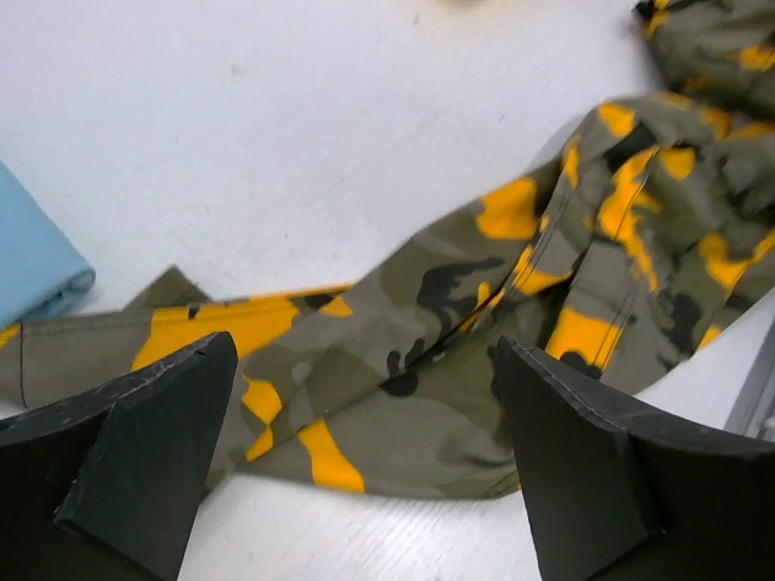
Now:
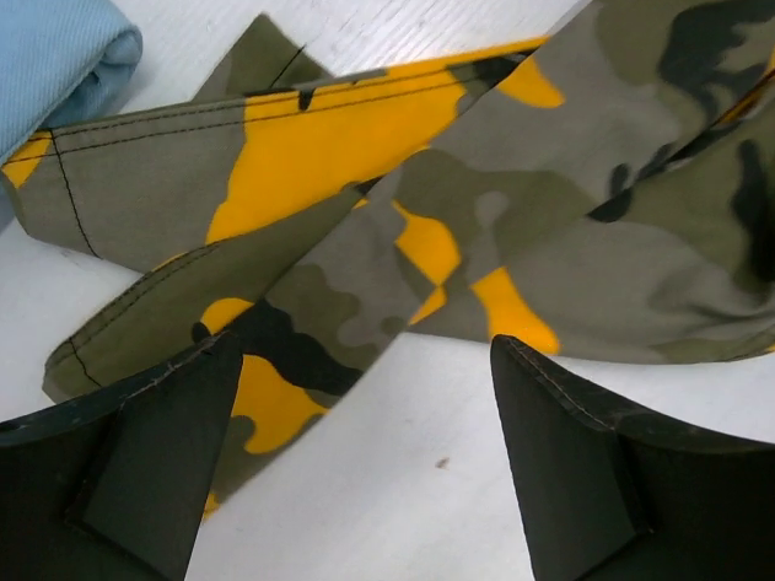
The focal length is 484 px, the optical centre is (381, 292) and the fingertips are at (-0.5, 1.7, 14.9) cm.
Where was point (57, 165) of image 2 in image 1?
[18, 344]
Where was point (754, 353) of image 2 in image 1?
[509, 489]
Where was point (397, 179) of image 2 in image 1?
[247, 361]
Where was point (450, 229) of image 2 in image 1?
[276, 387]
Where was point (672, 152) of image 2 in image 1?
[427, 346]
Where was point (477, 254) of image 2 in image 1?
[294, 403]
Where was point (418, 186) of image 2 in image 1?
[259, 363]
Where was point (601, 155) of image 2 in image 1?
[378, 343]
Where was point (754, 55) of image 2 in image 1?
[466, 292]
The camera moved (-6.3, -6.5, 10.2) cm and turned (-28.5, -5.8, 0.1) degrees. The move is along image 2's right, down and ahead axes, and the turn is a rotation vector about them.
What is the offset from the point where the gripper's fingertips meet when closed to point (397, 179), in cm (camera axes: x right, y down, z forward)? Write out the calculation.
Match in image 1: (247, 361)
Lens distortion: small
Without the rotation = (247, 361) rotated by (28.5, 5.8, -0.1) degrees = (293, 113)
Shift in x = 293 − 397 = -104 px
Pixels from centre = 293 − 381 = -88 px
Depth = (focal length × move right − pixels from centre × move ahead) / shift = (484 × (-6.3) − (-88) × 10.2) / (-104) = (-3049.2 − (-897.6)) / (-104) = -2151.6 / (-104) = 20.7 cm
Right of the camera = (x − centre x) × depth / focal length = (397 − 381) × 20.7 / 484 = 0.7 cm
Down from the camera = (y − centre y) × depth / focal length = (179 − 292) × 20.7 / 484 = -4.8 cm
From the fingertips = (right, down, depth) − fingertips = (0.7, -4.8, 20.7) − (-0.5, 1.7, 14.9) = (1.2, -6.5, 5.8) cm
Is that point where the fingertips would close? no
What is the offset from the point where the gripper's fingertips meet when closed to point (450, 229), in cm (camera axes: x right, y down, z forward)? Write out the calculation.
Match in image 1: (276, 387)
Lens distortion: small
Without the rotation = (276, 387) rotated by (28.5, 5.8, -0.1) degrees = (325, 141)
Shift in x = 325 − 450 = -125 px
Pixels from centre = 325 − 381 = -56 px
Depth = (focal length × move right − pixels from centre × move ahead) / shift = (484 × (-6.3) − (-56) × 10.2) / (-125) = (-3049.2 − (-571.2)) / (-125) = -2478 / (-125) = 19.8 cm
Right of the camera = (x − centre x) × depth / focal length = (450 − 381) × 19.8 / 484 = 2.8 cm
Down from the camera = (y − centre y) × depth / focal length = (229 − 292) × 19.8 / 484 = -2.6 cm
From the fingertips = (right, down, depth) − fingertips = (2.8, -2.6, 19.8) − (-0.5, 1.7, 14.9) = (3.3, -4.3, 4.9) cm
Is that point where the fingertips would close? no
